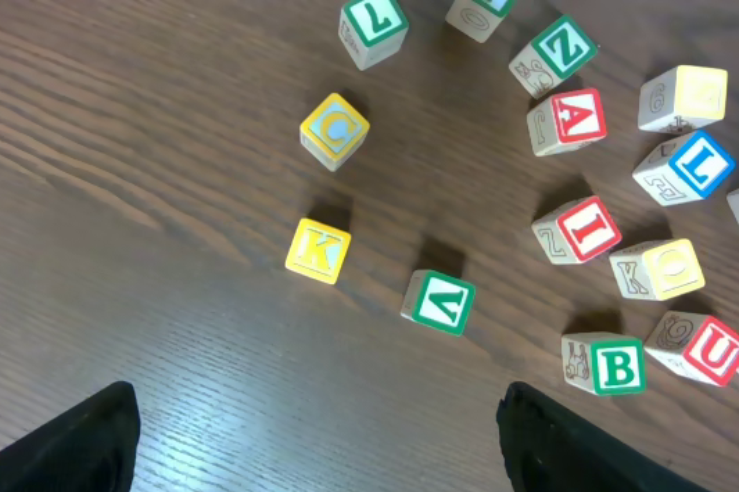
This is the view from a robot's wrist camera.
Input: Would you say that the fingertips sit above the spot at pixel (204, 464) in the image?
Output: yes
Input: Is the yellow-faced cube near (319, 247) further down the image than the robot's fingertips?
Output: no
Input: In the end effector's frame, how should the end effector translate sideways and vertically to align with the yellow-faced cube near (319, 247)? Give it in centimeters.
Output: right: 0.3 cm, down: 3.7 cm
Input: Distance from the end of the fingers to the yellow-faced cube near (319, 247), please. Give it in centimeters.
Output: 16.0 cm
